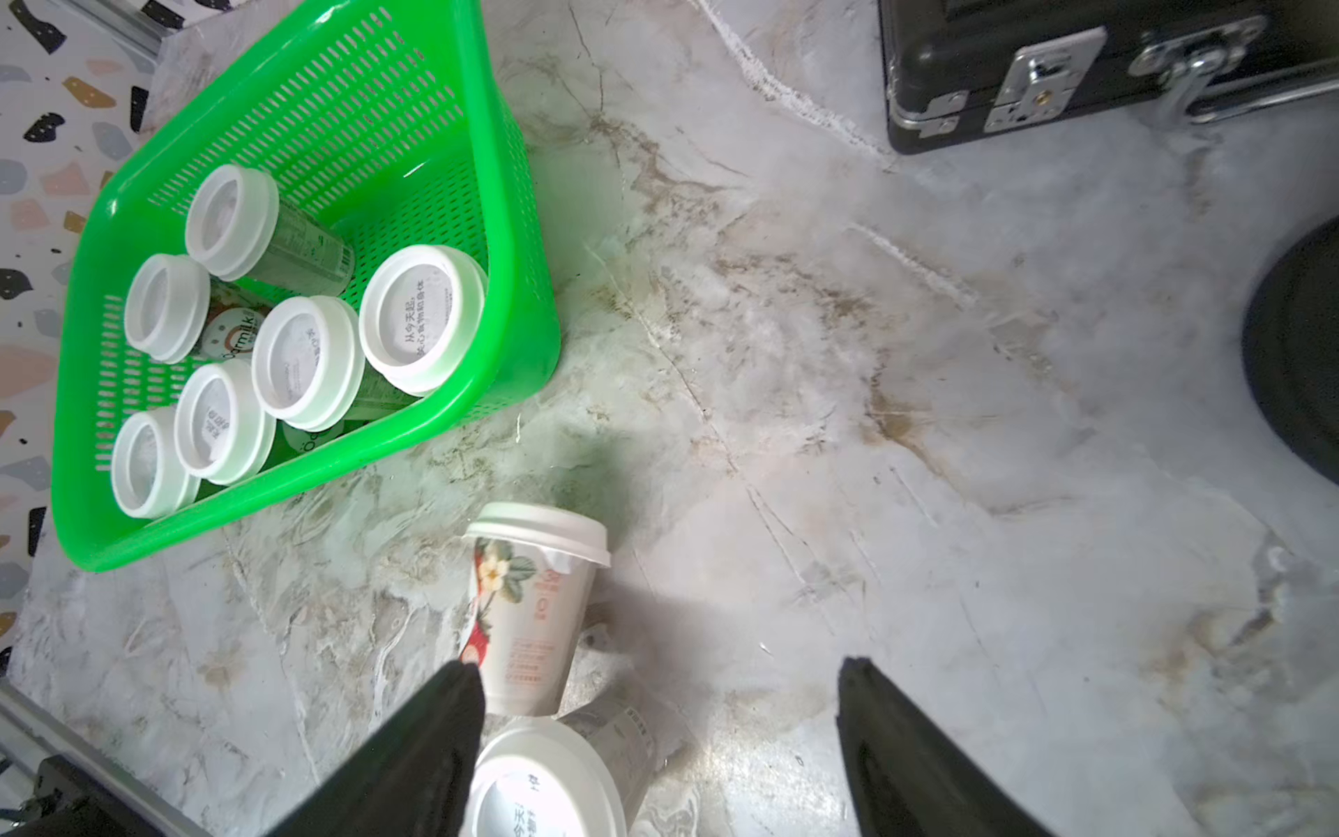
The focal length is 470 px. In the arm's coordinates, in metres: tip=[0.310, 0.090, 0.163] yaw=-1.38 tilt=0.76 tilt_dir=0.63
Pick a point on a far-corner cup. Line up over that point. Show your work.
Far-corner cup: pixel (541, 547)
Spot straight below the gripper: (776, 588)
Error right in the image ≈ -0.085 m
Error up in the image ≈ 0.019 m
Image right, in the arm's axes = (cos(yaw), sin(yaw)) = (cos(-1.38), sin(-1.38)) = (0.190, -0.982)
Image up, in the arm's axes = (-sin(yaw), cos(yaw)) = (0.982, 0.190)
Move = error right · image right + error up · image up = -0.085 · (0.190, -0.982) + 0.019 · (0.982, 0.190) = (0.003, 0.087) m
Goal = tip + move = (0.310, 0.090) + (0.003, 0.087) = (0.313, 0.177) m
Distance to move = √(0.003² + 0.087²) = 0.087 m
Lined up to begin with (within 0.02 m)? 0.087 ≥ 0.02, so no
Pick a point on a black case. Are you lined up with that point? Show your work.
Black case: pixel (955, 44)
Spot straight below the gripper: (776, 588)
Error right in the image ≈ 0.085 m
Error up in the image ≈ 0.194 m
Image right, in the arm's axes = (cos(yaw), sin(yaw)) = (cos(-1.38), sin(-1.38)) = (0.190, -0.982)
Image up, in the arm's axes = (-sin(yaw), cos(yaw)) = (0.982, 0.190)
Move = error right · image right + error up · image up = 0.085 · (0.190, -0.982) + 0.194 · (0.982, 0.190) = (0.207, -0.047) m
Goal = tip + move = (0.310, 0.090) + (0.207, -0.047) = (0.517, 0.043) m
Distance to move = √(0.207² + (-0.047)²) = 0.212 m
Lined up (within 0.02 m)? 0.212 ≥ 0.02, so no
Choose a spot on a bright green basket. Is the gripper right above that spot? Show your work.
Bright green basket: pixel (360, 102)
Spot straight below the gripper: (776, 588)
Error right in the image ≈ -0.252 m
Error up in the image ≈ 0.286 m
Image right, in the arm's axes = (cos(yaw), sin(yaw)) = (cos(-1.38), sin(-1.38)) = (0.190, -0.982)
Image up, in the arm's axes = (-sin(yaw), cos(yaw)) = (0.982, 0.190)
Move = error right · image right + error up · image up = -0.252 · (0.190, -0.982) + 0.286 · (0.982, 0.190) = (0.233, 0.302) m
Goal = tip + move = (0.310, 0.090) + (0.233, 0.302) = (0.543, 0.392) m
Distance to move = √(0.233² + 0.302²) = 0.381 m
Lined up (within 0.02 m)? 0.381 ≥ 0.02, so no
